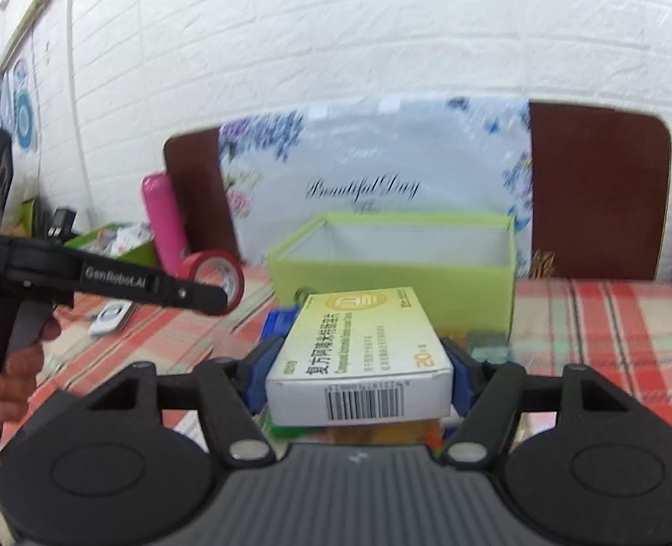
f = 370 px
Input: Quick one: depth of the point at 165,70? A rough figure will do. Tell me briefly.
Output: The depth of the point at 165,70 is 23 inches.
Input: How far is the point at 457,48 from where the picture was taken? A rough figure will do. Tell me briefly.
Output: The camera sees the point at 457,48 at a depth of 16 inches.
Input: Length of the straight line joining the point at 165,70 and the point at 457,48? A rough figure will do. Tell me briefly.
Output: Straight-line distance, the point at 165,70 to the point at 457,48: 21 inches.
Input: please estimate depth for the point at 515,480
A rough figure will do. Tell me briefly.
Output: The camera sees the point at 515,480 at a depth of 2 inches.
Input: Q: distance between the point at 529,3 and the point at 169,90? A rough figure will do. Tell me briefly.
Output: Going straight from the point at 529,3 to the point at 169,90 covers 25 inches.
